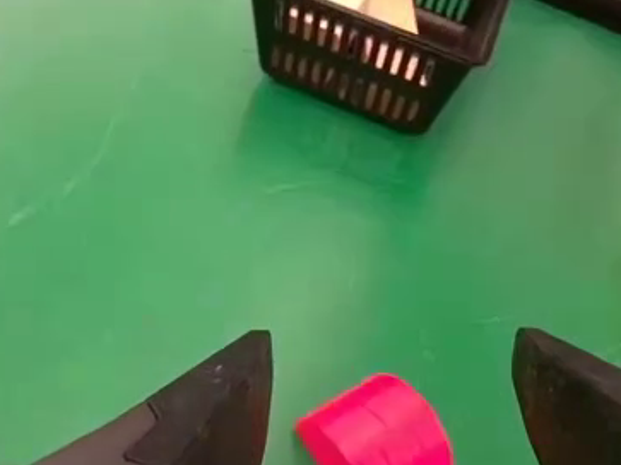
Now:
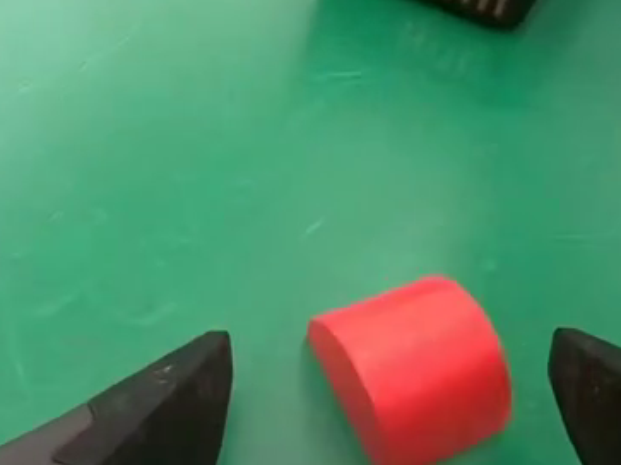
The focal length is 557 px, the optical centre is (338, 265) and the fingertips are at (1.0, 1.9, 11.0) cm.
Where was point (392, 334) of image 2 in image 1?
[364, 423]
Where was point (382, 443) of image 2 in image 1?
out of view
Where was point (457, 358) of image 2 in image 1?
[412, 438]
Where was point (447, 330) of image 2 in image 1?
[403, 417]
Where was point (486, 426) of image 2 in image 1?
out of view
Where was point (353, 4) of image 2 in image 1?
[286, 113]
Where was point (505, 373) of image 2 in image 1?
[447, 447]
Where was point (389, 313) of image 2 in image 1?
[359, 406]
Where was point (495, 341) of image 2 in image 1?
[438, 422]
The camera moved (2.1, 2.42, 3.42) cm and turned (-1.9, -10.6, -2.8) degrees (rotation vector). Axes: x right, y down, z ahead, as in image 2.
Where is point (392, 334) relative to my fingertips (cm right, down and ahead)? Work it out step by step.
In image 1: (364, 423)
Lens distortion: small
Corrected for the turn = (364, 423) rotated by (1.9, 10.6, 2.8) degrees = (461, 410)
Parallax in y = 410 − 334 = 76 px
Pixels from centre = 410 − 265 = 145 px
Depth = (focal length × move down − pixels from centre × move ahead) / parallax = (557 × 2.42 − 145 × 3.42) / 76 = (1347.94 − 495.9) / 76 = 852.04 / 76 = 11.2 cm
Right of the camera = (x − centre x) × depth / focal length = (392 − 338) × 11.2 / 557 = 1.1 cm
Down from the camera = (y − centre y) × depth / focal length = (334 − 265) × 11.2 / 557 = 1.4 cm
Offset = (right, down, depth) − fingertips = (1.1, 1.4, 11.2) − (1.0, 1.9, 11.0) = (0.1, -0.5, 0.2) cm
If I closed now, would that point be between the fingertips? yes
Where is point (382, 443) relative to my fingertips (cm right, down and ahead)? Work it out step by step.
In image 1: out of view, so can't triangulate
Estimated depth ≈ 10.2 cm
Right of the camera = (x − centre x) × depth / focal length = (382 − 338) × 10.2 / 557 = 0.8 cm
Down from the camera = (y − centre y) × depth / focal length = (443 − 265) × 10.2 / 557 = 3.3 cm
Offset = (right, down, depth) − fingertips = (0.8, 3.3, 10.2) − (1.0, 1.9, 11.0) = (-0.2, 1.4, -0.8) cm
If I closed now, would that point be between the fingertips? maybe
